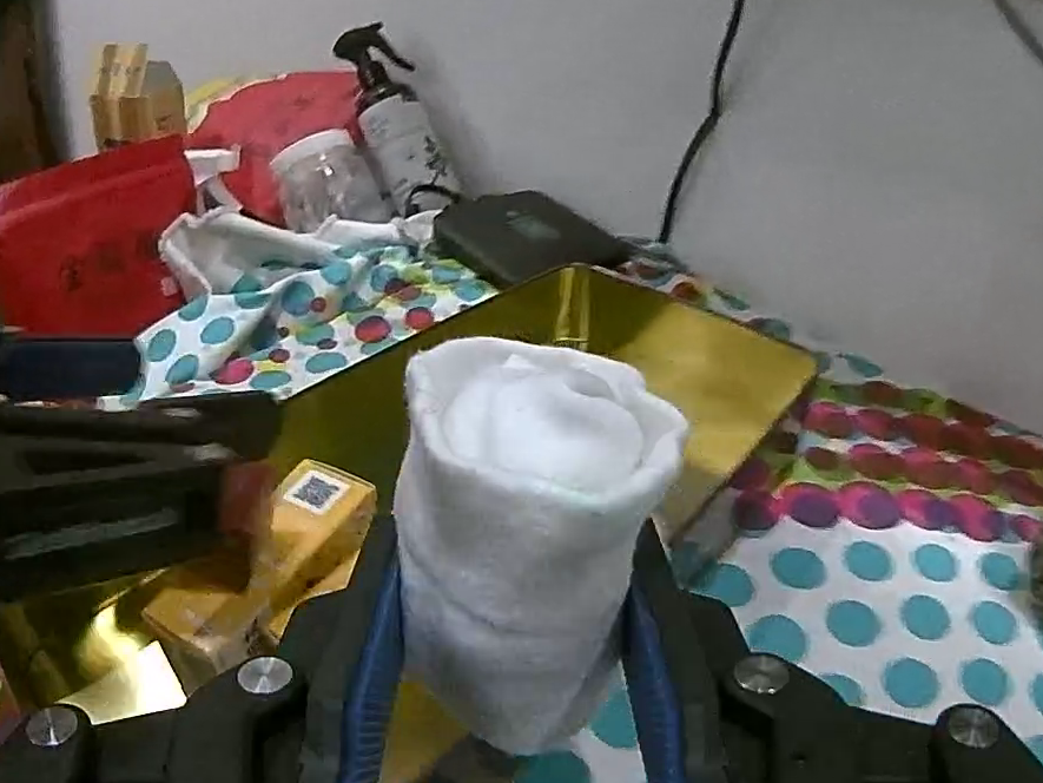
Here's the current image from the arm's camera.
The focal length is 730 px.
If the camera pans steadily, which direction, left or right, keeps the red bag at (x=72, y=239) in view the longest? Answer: left
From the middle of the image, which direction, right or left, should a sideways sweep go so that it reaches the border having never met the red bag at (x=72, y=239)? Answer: right
